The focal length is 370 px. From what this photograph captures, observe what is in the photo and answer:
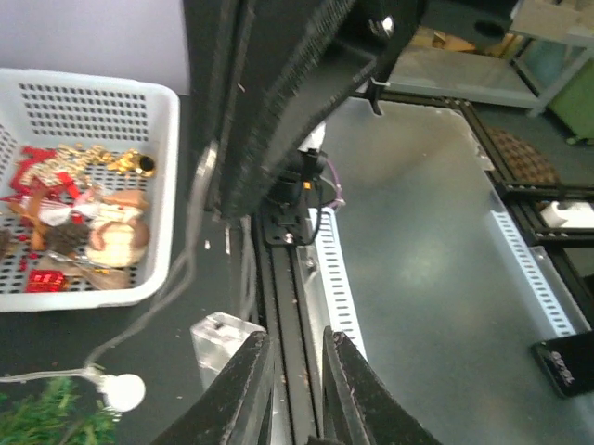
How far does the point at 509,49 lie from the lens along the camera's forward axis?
294.7 centimetres

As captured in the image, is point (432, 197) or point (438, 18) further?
point (432, 197)

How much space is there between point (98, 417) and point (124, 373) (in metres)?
0.168

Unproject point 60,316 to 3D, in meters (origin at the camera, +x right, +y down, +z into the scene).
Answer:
(-0.282, 0.109, 0.427)

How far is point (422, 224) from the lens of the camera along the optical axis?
2.116ft

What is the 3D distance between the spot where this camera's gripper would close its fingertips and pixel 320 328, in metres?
0.411

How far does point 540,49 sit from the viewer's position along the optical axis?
276.3 cm

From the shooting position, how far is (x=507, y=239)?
675 millimetres

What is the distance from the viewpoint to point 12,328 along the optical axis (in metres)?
0.409

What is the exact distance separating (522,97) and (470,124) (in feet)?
7.422

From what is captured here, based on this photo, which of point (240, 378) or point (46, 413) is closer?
point (240, 378)

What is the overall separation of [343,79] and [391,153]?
671mm

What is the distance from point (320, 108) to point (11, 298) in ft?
1.204

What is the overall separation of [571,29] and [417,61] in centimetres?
88.4

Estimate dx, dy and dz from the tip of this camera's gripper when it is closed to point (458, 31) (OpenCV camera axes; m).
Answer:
(0.046, -0.089, 0.009)

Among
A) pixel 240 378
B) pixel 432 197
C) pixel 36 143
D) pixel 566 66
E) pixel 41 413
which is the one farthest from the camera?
pixel 566 66

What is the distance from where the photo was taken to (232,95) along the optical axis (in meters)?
0.077

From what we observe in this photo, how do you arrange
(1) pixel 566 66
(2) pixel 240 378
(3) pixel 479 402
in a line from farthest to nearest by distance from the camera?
(1) pixel 566 66, (3) pixel 479 402, (2) pixel 240 378

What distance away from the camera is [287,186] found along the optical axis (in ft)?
1.803

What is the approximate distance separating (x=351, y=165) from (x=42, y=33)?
598 millimetres

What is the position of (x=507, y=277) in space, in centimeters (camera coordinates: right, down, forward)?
(35.7, 9.1, 62.0)

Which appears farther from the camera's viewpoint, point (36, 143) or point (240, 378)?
point (36, 143)

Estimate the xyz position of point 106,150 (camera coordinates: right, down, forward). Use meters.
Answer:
(-0.307, -0.118, 0.577)

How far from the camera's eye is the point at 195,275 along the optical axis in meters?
0.495

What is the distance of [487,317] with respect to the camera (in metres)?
0.564

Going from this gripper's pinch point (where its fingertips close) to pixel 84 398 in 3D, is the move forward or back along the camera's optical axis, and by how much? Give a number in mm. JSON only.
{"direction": "forward", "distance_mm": 289}

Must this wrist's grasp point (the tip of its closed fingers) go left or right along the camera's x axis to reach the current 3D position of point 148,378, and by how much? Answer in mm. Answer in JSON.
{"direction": "left", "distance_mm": 172}
